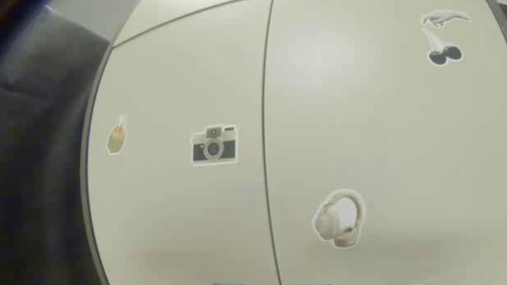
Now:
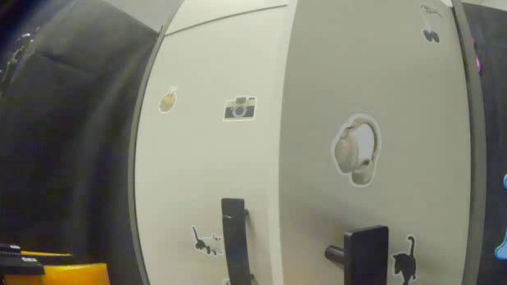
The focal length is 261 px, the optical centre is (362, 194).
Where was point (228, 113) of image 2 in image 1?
[198, 153]
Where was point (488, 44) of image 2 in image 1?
hidden
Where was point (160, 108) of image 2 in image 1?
[109, 147]
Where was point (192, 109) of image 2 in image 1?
[149, 149]
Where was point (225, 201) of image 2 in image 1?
out of view
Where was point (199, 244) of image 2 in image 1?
out of view
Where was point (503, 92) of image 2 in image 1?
out of view
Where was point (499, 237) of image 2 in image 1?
out of view
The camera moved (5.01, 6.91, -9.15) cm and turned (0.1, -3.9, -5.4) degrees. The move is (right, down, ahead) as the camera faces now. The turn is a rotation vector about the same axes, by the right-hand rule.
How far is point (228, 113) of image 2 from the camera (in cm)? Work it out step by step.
In image 1: (198, 153)
Lens distortion: too large to triangulate
Depth by eye: about 30.3 cm
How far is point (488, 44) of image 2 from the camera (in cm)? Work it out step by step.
In image 1: hidden, so can't triangulate
Depth by eye: about 62.3 cm
